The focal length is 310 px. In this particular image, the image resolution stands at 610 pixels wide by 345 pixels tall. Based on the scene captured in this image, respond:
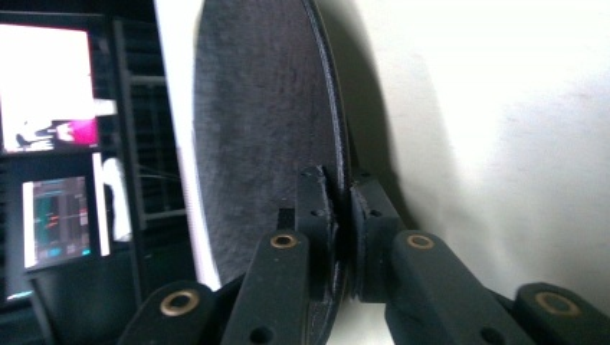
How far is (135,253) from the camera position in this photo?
1064mm

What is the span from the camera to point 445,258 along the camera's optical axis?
0.062 metres

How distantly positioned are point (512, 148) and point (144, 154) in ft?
6.588

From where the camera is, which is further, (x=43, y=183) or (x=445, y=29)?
(x=43, y=183)

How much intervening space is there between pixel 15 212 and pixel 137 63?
1014 mm

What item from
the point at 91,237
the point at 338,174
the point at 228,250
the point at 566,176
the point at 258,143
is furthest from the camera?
the point at 91,237

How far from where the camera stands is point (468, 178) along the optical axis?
8.6cm

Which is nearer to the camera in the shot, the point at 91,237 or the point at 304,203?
the point at 304,203

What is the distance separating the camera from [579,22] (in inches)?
2.58

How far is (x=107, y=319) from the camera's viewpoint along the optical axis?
1347 millimetres

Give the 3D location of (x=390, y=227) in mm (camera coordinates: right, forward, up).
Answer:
(20, 74, -13)

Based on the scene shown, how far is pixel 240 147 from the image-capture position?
0.199 metres

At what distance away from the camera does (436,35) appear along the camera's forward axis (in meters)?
0.089

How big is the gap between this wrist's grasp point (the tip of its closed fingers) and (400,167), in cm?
2.6

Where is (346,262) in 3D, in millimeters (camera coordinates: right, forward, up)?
(12, 89, -26)

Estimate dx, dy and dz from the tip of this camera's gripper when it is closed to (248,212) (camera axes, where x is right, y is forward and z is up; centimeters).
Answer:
(-4.5, 8.1, -1.7)

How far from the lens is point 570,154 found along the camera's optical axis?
2.71 inches

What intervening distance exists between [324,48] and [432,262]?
0.070 meters

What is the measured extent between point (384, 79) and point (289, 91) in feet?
0.171

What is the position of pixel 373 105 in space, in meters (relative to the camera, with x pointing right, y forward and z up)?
(0.025, 0.116, 0.025)

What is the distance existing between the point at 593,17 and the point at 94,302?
168.3cm

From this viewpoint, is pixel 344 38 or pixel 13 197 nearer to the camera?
pixel 344 38

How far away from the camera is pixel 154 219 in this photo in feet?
5.114

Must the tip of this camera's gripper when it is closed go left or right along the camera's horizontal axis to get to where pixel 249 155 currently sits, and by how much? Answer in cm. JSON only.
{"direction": "left", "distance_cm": 4.3}

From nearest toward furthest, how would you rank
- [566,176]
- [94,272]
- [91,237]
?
[566,176]
[94,272]
[91,237]

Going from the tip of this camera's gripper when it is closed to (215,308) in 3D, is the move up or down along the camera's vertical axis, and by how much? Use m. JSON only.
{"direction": "down", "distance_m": 0.017}

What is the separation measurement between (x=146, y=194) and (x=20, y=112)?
26.62 inches
